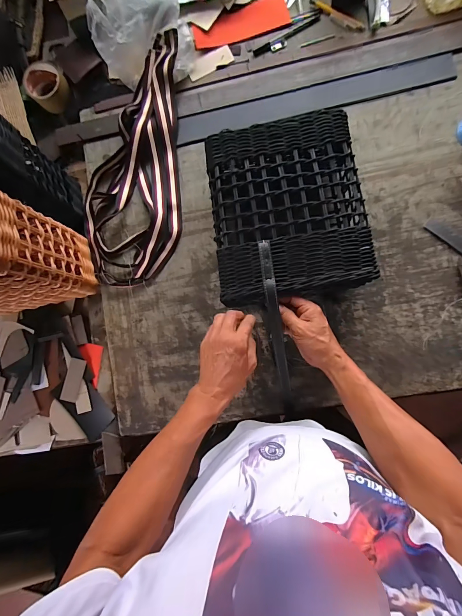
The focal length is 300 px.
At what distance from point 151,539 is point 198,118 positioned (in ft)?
2.485

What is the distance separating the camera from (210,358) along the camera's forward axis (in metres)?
0.420

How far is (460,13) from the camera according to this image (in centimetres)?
63.0

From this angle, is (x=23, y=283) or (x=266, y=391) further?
(x=266, y=391)

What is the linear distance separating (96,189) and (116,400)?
0.466 meters

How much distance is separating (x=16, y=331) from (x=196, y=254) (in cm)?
43.9

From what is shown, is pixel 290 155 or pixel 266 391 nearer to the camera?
pixel 290 155

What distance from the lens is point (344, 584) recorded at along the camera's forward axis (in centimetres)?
18.6

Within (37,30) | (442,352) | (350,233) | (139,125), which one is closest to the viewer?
(350,233)

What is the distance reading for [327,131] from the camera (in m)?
0.497

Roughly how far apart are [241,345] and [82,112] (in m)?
0.713

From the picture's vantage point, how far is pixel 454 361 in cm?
55.7

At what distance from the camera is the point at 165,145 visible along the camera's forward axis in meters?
0.657

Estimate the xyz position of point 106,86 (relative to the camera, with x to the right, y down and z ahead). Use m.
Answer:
(-0.295, -0.526, 0.712)

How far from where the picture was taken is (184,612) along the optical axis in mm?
194

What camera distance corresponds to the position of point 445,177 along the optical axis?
59.1cm

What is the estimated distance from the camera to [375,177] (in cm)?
60.6

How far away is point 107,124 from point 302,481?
793 millimetres

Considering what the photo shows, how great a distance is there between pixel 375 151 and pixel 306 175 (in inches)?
9.19

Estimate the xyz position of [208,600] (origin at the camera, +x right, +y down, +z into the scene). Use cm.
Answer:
(-1.5, 19.3, 19.9)

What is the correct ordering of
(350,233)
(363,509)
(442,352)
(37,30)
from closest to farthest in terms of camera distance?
(363,509) → (350,233) → (442,352) → (37,30)

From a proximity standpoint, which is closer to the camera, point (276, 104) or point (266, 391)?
point (266, 391)

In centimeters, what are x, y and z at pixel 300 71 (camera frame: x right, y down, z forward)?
(14.8, -50.4, 64.0)
